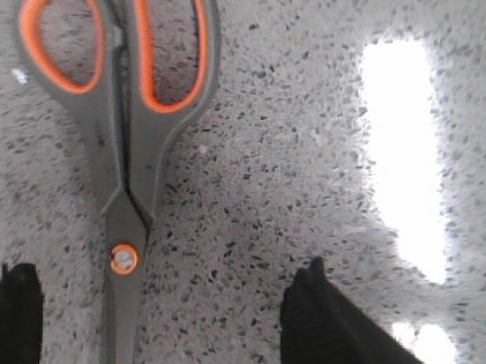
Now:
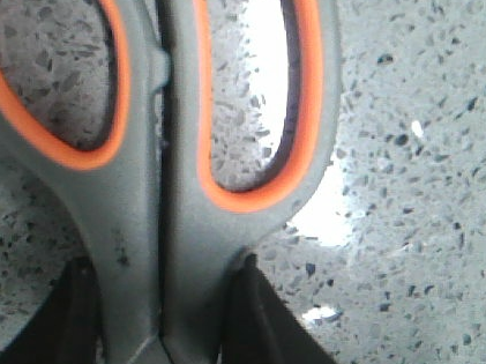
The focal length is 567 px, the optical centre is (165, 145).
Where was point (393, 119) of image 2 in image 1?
[257, 62]
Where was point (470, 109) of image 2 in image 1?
[304, 58]
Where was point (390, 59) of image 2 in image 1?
[257, 26]
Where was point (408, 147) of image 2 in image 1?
[265, 79]
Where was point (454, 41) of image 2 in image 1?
[296, 17]
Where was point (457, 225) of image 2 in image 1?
[294, 129]
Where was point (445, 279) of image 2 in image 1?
[285, 162]
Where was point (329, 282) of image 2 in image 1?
[214, 157]
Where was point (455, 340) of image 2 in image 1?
[290, 202]
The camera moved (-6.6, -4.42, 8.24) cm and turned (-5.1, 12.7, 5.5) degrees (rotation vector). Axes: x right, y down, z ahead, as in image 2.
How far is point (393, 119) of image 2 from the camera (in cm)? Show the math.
In image 1: (257, 62)
Lens distortion: small
With the camera's turn undone = (257, 62) rotated by (5.1, -12.7, -5.5) degrees = (120, 8)
Shift in x = 120 - 393 = -273 px
Pixels from centre = 120 - 165 = -45 px
Depth = (focal length · move right - pixels from centre · move ahead) / shift = (567 · (-6.6) - (-45) · 8.24) / (-273) = (-3742.2 - (-370.8)) / (-273) = -3371.4 / (-273) = 12.3 cm
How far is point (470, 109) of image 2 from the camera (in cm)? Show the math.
In image 1: (304, 58)
Lens distortion: small
With the camera's turn undone = (304, 58) rotated by (5.1, -12.7, -5.5) degrees = (166, 2)
Shift in x = 166 - 470 = -304 px
Pixels from centre = 166 - 165 = 1 px
Depth = (focal length · move right - pixels from centre · move ahead) / shift = (567 · (-6.6) - 1 · 8.24) / (-304) = (-3742.2 - 8.24) / (-304) = -3750.44 / (-304) = 12.3 cm
